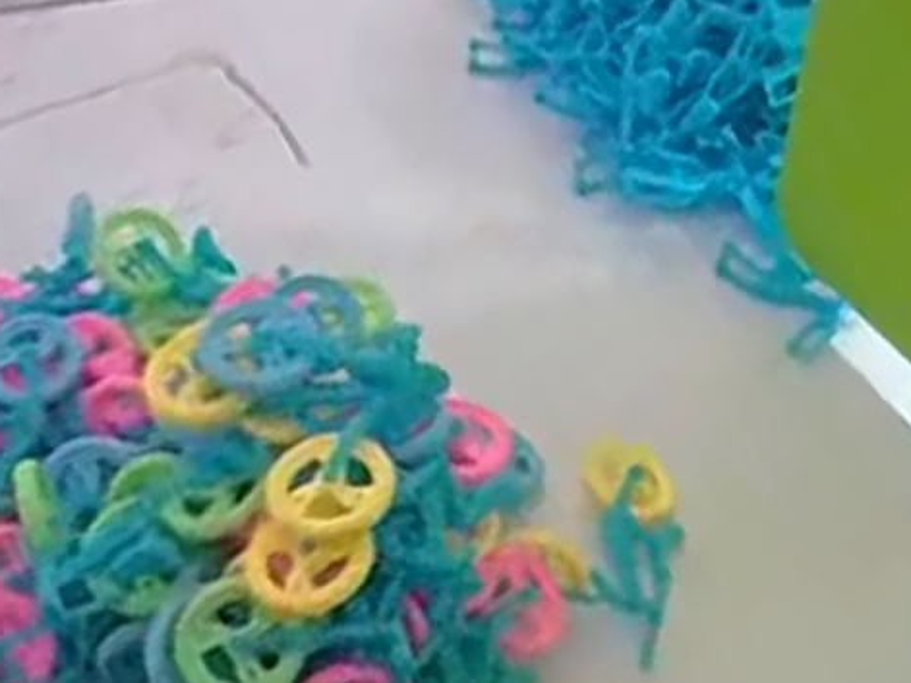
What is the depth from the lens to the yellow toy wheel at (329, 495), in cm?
36.4
